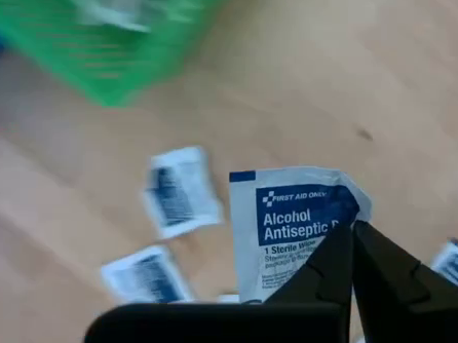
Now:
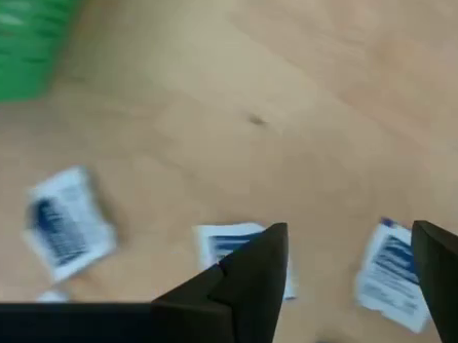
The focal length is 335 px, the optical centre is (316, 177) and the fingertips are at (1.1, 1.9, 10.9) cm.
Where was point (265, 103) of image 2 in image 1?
[376, 122]
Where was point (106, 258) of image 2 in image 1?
[208, 227]
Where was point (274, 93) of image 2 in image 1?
[386, 114]
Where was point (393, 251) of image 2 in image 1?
[455, 266]
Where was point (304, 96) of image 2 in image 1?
[412, 121]
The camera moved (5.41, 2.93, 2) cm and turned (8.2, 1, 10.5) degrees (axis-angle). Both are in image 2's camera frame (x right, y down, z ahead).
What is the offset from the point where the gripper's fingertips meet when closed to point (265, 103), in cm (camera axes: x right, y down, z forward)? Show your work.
Same point in image 1: (376, 122)
Lens distortion: small
Without the rotation = (376, 122) rotated by (-8.2, -1, -10.5) degrees = (363, 161)
Parallax in x = 363 - 265 = 98 px
Pixels from centre = 363 - 316 = 47 px
Depth = (focal length * move right - pixels from centre * move ahead) / parallax = (335 * 5.41 - 47 * 2) / 98 = (1812.35 - 94) / 98 = 1718.35 / 98 = 17.5 cm
Right of the camera = (x - centre x) * depth / focal length = (265 - 316) * 17.5 / 335 = -2.7 cm
Down from the camera = (y - centre y) * depth / focal length = (103 - 177) * 17.5 / 335 = -3.9 cm
Offset = (right, down, depth) - fingertips = (-2.7, -3.9, 17.5) - (1.1, 1.9, 10.9) = (-3.8, -5.8, 6.6) cm
Would the fingertips close on that exact spot? no
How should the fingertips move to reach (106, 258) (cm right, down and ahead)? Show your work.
Same point in image 1: (208, 227)
Lens distortion: small
Without the rotation = (208, 227) rotated by (-8.2, -1, -10.5) degrees = (213, 298)
Parallax in x = 213 - 106 = 107 px
Pixels from centre = 213 - 316 = -103 px
Depth = (focal length * move right - pixels from centre * move ahead) / parallax = (335 * 5.41 - (-103) * 2) / 107 = (1812.35 - (-206)) / 107 = 2018.35 / 107 = 18.9 cm
Right of the camera: about -12.0 cm
Down from the camera: about 4.6 cm
Offset = (right, down, depth) - fingertips = (-12.0, 4.6, 18.9) - (1.1, 1.9, 10.9) = (-13.1, 2.7, 8.0) cm
Would the fingertips close on that exact spot? no
